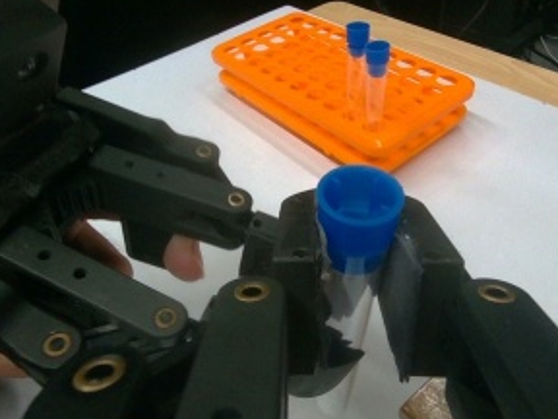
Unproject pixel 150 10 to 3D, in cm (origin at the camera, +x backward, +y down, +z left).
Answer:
(-98.5, -46.0, 29.5)

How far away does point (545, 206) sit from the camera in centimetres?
29.7

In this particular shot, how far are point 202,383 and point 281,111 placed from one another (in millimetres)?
358

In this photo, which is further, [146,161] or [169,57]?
[169,57]

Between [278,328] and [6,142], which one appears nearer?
[278,328]

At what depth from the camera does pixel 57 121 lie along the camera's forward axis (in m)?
0.133

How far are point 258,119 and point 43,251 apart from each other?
1.102 feet

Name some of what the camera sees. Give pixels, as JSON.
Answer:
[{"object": "blue cap", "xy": [361, 206]}]

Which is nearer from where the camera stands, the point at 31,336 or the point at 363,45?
the point at 31,336

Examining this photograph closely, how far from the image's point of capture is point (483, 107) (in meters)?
0.390

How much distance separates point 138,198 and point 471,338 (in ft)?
0.340

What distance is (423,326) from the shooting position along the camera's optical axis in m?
0.074

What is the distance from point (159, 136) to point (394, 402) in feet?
0.598

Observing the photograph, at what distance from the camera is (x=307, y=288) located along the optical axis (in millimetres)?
74

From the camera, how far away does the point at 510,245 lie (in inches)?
11.00

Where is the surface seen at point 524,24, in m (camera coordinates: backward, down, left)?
(-1.561, -0.723, -0.956)

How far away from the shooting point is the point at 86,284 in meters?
0.102

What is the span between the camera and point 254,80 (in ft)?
1.300
